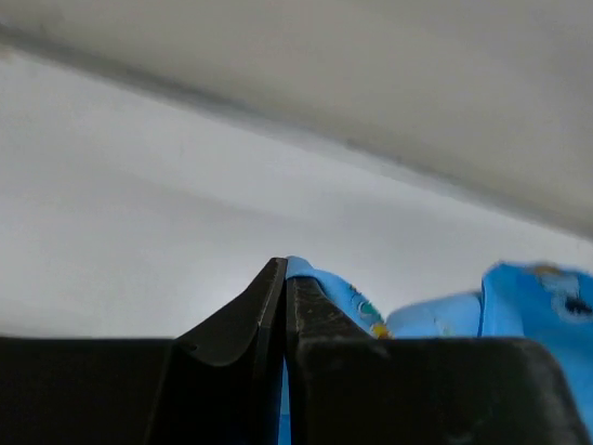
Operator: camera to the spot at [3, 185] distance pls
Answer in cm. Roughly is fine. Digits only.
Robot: 46
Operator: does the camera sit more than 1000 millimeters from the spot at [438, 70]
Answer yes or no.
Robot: No
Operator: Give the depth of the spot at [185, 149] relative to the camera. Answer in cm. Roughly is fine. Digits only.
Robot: 55
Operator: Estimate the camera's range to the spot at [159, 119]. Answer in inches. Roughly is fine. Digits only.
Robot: 22
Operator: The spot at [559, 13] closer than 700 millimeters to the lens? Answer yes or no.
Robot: Yes
